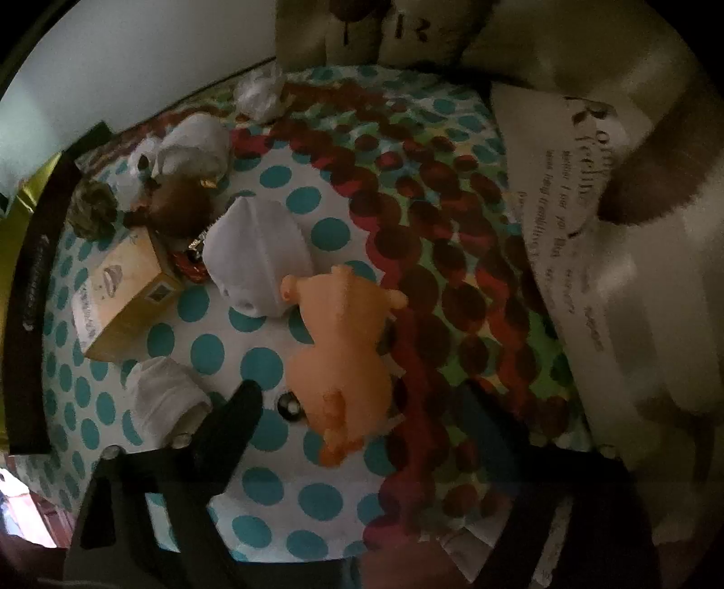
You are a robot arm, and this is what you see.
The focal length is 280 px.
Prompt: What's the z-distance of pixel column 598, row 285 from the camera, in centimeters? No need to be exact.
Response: 9 centimeters.

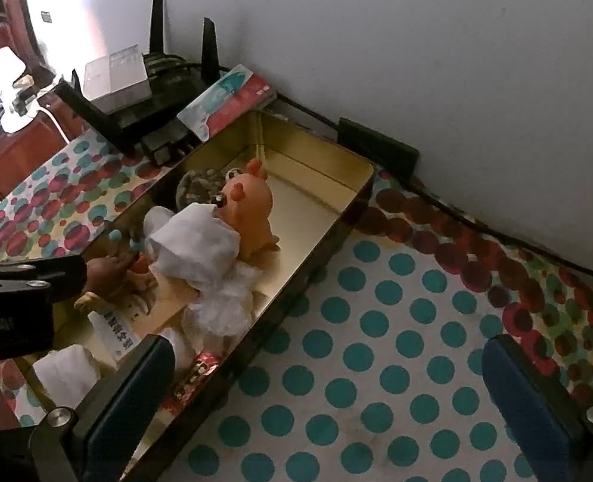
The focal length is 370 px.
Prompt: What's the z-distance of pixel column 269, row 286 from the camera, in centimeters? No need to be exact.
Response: 31 centimeters.

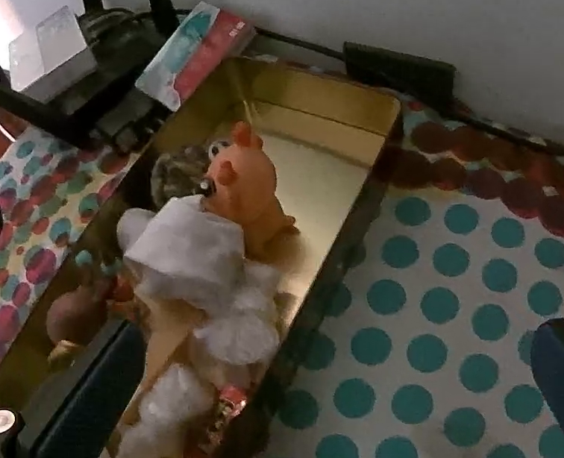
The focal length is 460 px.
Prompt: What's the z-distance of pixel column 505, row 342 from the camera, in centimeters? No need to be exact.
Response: 25 centimeters.

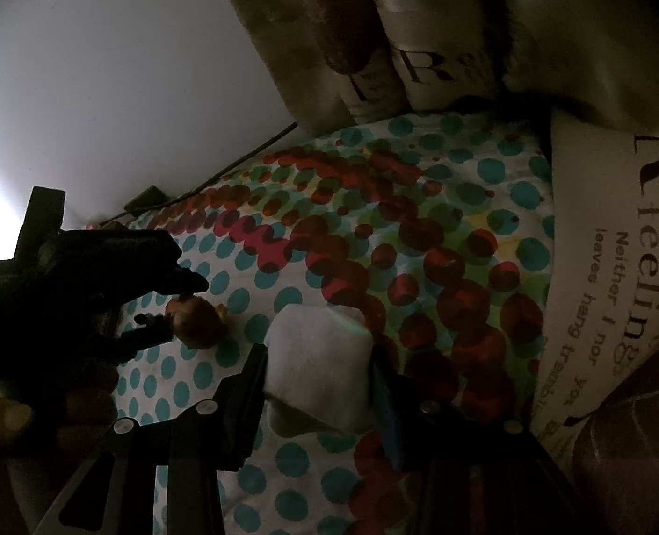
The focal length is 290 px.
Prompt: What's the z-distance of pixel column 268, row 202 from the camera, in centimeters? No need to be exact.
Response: 28 centimeters.

